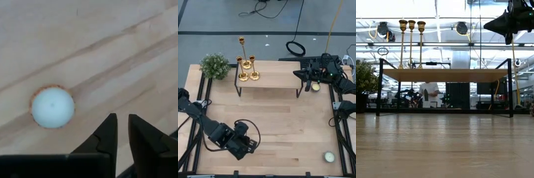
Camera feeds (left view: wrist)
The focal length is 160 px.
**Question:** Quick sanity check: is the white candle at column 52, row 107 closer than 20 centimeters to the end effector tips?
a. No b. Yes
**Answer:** b

